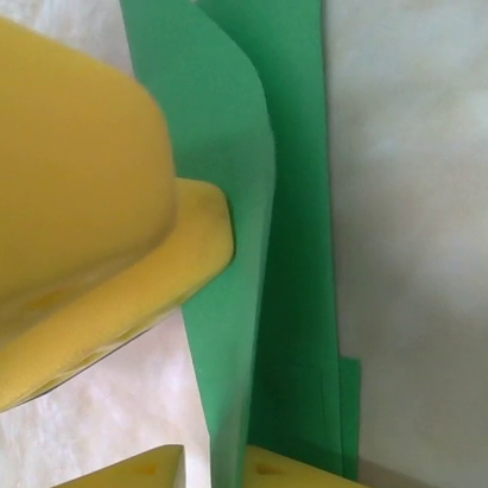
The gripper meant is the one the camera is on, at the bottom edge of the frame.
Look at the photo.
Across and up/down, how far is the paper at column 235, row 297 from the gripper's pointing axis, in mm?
You'd move 6 mm to the right and 29 mm up.
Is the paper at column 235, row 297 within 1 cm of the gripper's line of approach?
no
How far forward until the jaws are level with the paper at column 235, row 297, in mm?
Still 19 mm.
